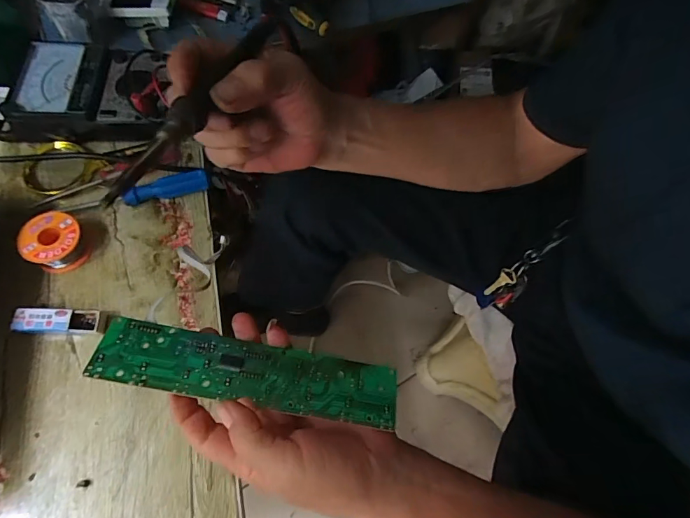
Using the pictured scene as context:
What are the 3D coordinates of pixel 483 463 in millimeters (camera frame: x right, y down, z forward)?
(276, 405, 799)

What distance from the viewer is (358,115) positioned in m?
0.340

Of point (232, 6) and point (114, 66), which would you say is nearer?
point (114, 66)

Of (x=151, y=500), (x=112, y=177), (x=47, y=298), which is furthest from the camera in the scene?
(x=112, y=177)

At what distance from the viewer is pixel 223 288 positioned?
93.3 centimetres

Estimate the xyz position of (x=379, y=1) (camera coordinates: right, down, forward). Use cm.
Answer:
(5.8, -43.4, 67.7)

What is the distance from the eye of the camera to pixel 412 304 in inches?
37.05

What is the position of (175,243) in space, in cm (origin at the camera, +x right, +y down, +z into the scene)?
(-18.1, -1.6, 42.9)

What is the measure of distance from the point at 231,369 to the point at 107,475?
170mm

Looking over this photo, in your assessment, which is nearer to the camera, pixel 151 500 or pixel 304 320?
pixel 151 500

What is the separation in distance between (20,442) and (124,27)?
0.534m

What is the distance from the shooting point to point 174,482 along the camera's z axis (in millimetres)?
341

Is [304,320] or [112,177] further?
[304,320]

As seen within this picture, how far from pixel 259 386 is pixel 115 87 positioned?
0.390 metres

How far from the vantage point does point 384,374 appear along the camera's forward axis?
0.301 metres

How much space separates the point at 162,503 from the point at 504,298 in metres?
0.449

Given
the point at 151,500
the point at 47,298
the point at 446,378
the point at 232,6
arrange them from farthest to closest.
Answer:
the point at 446,378 → the point at 232,6 → the point at 47,298 → the point at 151,500

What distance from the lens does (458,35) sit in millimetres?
841

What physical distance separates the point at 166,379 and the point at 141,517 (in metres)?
0.153

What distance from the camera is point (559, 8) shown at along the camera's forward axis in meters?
0.904

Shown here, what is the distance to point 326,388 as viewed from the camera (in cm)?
28.7

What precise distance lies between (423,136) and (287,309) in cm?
50.2

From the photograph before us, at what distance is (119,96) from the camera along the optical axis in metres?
0.454
